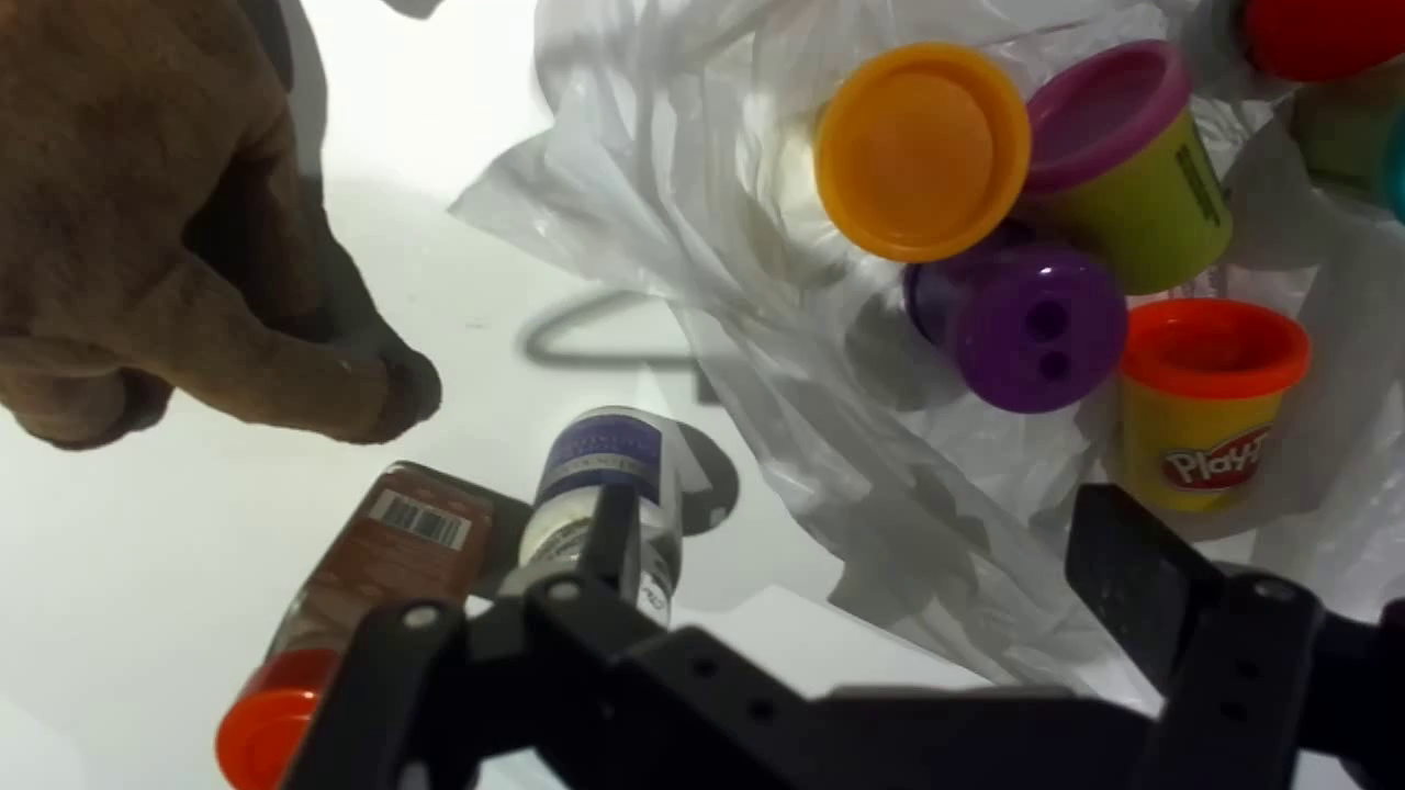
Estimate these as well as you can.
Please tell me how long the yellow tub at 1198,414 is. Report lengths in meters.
0.067 m
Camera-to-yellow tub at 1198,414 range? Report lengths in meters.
0.232 m
